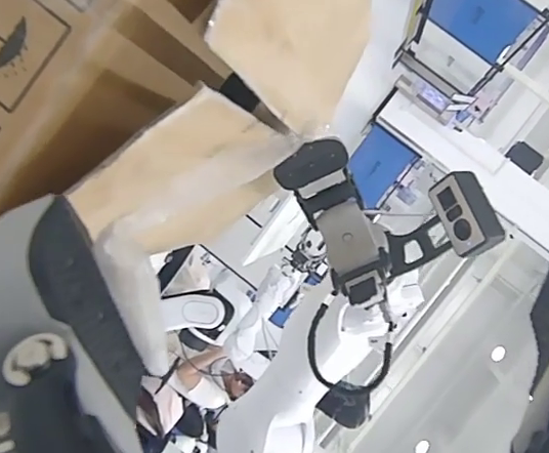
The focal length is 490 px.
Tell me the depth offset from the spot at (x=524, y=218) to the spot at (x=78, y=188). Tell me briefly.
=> Just about -5.0 m.
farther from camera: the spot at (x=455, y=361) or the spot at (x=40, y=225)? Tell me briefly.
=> The spot at (x=455, y=361), it's more distant.
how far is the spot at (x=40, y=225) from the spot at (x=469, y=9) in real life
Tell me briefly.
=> Estimated: 4.7 m.
